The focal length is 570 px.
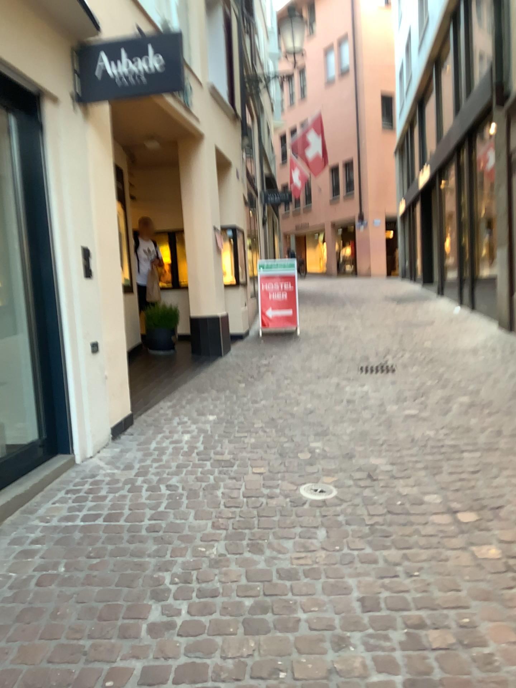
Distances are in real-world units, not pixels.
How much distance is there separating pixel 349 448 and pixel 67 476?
177 centimetres

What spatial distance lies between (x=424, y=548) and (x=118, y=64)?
3329mm

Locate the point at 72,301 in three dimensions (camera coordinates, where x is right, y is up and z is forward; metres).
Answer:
(-1.18, 0.23, 3.65)

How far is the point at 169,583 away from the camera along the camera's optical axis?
7.40 feet

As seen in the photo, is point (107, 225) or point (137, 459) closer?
point (137, 459)

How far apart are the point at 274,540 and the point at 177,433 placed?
68.2 inches

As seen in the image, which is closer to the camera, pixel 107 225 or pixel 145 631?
pixel 145 631

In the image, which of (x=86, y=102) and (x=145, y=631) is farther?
(x=86, y=102)

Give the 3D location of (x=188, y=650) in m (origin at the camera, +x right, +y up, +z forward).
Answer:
(-0.23, -1.04, 1.88)

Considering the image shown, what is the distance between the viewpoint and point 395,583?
2.24 metres

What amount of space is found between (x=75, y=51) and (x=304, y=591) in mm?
3476

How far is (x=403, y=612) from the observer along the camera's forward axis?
2059 millimetres

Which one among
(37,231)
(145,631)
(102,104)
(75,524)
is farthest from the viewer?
(102,104)

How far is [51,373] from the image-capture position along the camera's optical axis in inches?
144

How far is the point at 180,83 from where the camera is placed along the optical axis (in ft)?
12.1

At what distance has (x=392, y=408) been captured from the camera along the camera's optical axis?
4.53 metres

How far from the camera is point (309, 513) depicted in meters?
2.84

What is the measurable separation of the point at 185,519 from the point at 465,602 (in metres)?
1.32

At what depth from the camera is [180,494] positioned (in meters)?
3.10

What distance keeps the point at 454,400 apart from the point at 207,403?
6.68 feet

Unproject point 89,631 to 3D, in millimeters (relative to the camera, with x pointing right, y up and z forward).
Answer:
(-583, -1023, 1979)

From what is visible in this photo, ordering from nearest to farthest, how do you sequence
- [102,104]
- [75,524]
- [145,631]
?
1. [145,631]
2. [75,524]
3. [102,104]

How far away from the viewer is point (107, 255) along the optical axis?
13.4 feet
